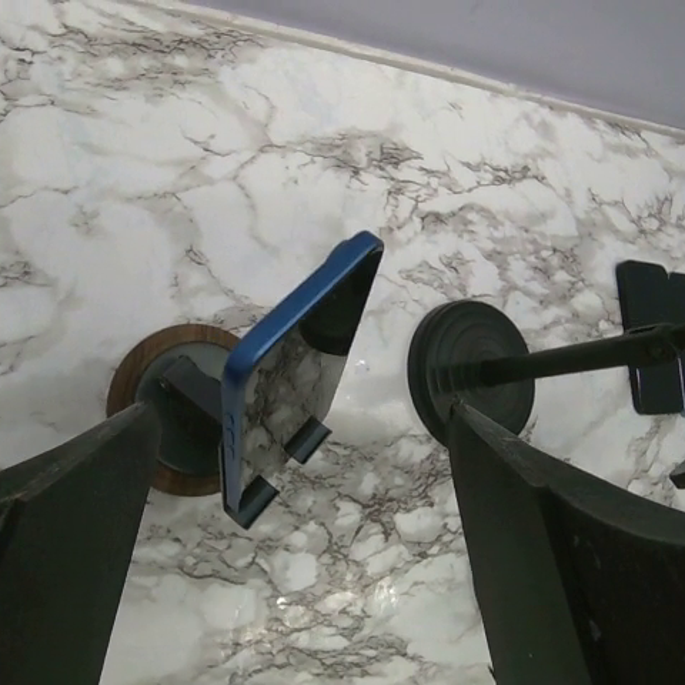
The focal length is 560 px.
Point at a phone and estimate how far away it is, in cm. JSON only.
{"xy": [284, 370], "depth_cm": 17.6}
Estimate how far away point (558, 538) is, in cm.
8.0
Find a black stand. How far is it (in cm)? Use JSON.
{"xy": [471, 360], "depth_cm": 39.2}
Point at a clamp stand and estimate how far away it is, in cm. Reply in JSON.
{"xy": [173, 370], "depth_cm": 28.6}
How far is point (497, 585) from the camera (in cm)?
10.8
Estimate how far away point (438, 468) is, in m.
0.386
